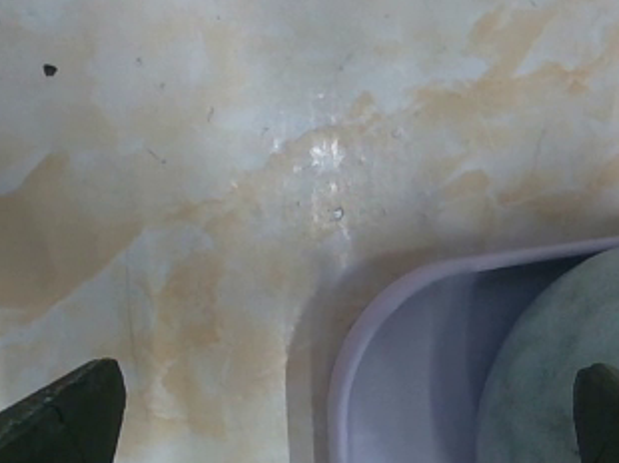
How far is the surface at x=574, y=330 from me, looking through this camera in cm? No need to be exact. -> 17 centimeters
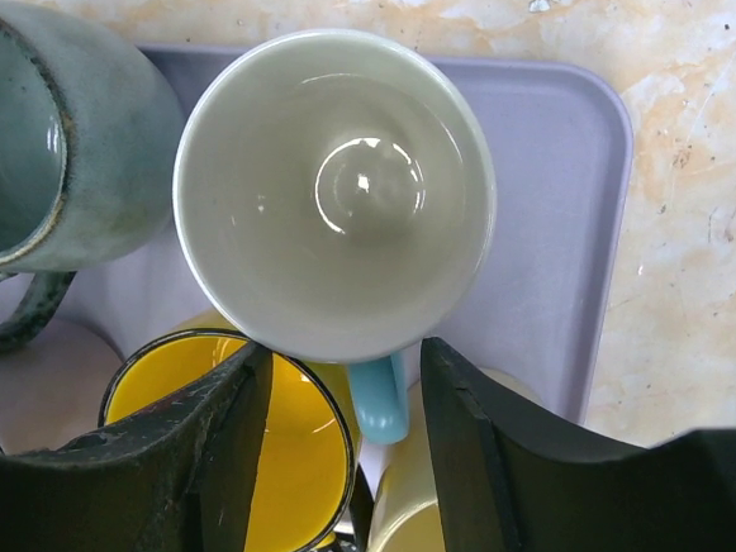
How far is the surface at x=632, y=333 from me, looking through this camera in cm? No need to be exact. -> 23 centimeters
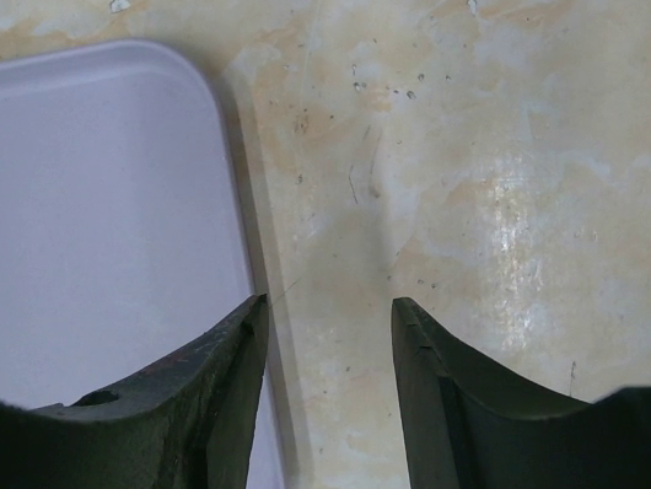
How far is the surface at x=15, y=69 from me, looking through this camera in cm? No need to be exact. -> 20 centimeters
